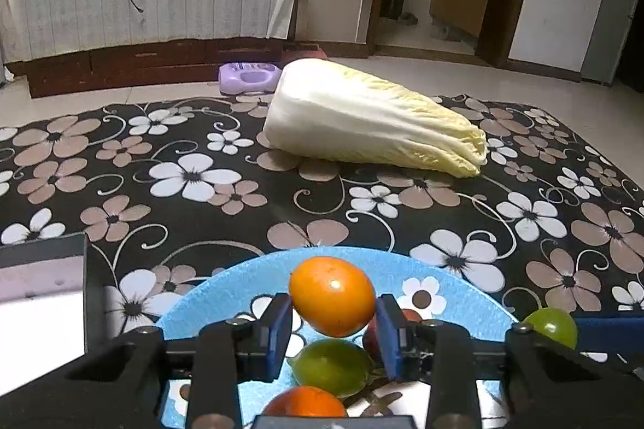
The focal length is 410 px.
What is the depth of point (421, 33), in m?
2.879
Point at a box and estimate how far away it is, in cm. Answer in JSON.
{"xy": [2, 309], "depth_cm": 19.0}
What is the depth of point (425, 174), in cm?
37.7
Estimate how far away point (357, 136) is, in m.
0.335
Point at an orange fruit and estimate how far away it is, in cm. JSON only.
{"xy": [332, 295], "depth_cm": 15.1}
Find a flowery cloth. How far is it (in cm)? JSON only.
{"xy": [128, 177], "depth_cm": 31.7}
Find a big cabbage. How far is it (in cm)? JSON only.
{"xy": [368, 119], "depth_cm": 33.0}
